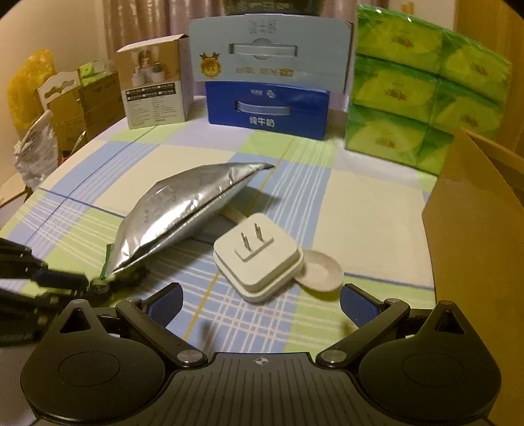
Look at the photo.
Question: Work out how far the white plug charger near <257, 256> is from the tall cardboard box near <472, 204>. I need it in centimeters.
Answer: 18.6 cm

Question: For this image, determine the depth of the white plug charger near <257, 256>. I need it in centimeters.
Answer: 18.8 cm

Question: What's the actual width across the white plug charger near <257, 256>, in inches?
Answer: 2.4 in

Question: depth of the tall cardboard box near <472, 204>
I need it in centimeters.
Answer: 14.7 cm

